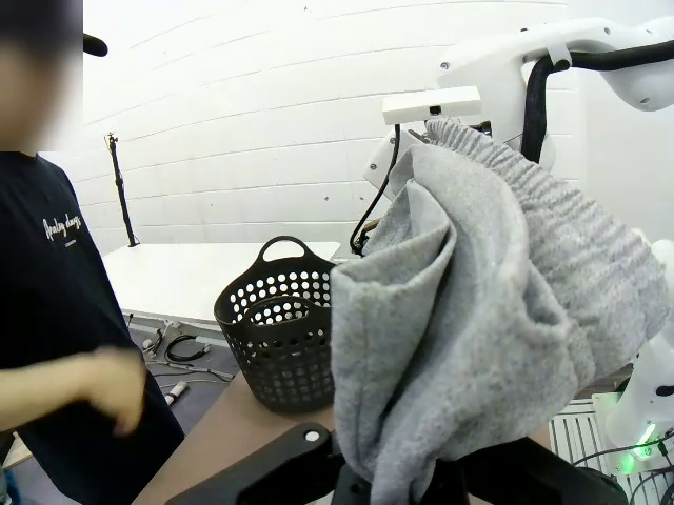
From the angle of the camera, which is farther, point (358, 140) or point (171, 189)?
point (171, 189)

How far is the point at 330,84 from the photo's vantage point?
1648 millimetres

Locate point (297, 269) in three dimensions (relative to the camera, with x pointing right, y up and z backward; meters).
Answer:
(-0.075, -0.023, -0.730)

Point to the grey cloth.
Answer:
[474, 317]

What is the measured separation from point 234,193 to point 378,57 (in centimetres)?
102.8

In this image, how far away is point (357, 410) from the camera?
78 mm

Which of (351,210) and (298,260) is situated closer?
(298,260)

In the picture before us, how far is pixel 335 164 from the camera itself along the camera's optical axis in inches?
70.22

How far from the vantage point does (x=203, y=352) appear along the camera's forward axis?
226.4 centimetres

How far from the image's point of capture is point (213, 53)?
172.4cm

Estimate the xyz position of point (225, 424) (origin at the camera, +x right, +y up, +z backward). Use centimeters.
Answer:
(-19.1, -28.8, -59.6)

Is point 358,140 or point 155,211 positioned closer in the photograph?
point 358,140

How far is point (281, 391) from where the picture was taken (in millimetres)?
590

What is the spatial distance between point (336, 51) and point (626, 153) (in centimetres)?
139.7

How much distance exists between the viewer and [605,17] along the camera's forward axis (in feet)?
3.714

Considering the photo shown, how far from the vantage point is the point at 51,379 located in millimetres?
360

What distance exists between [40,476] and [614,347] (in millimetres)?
2240

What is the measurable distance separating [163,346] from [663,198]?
9.896ft
